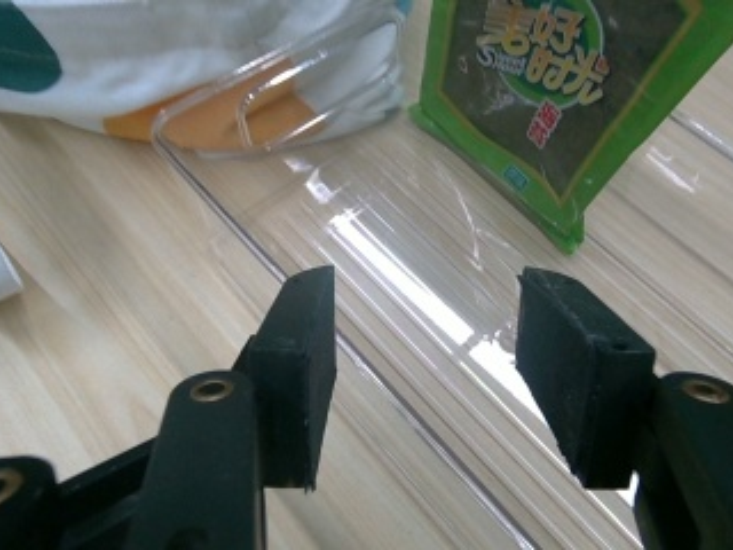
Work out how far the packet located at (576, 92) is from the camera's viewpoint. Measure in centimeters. 18
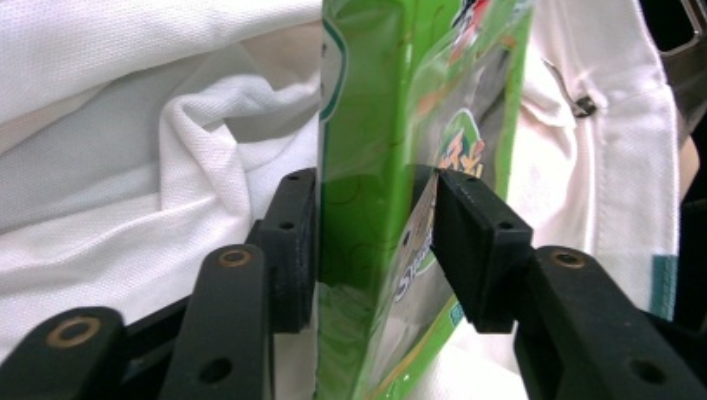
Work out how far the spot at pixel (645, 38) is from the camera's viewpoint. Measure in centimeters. 15
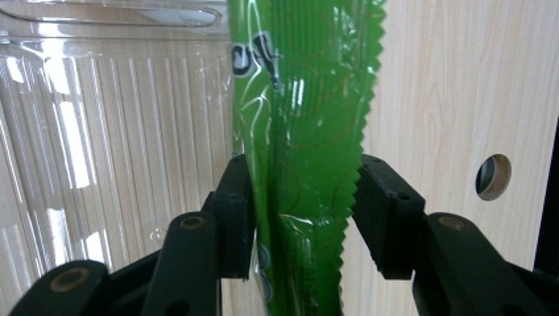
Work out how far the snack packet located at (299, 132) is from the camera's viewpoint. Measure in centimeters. 7
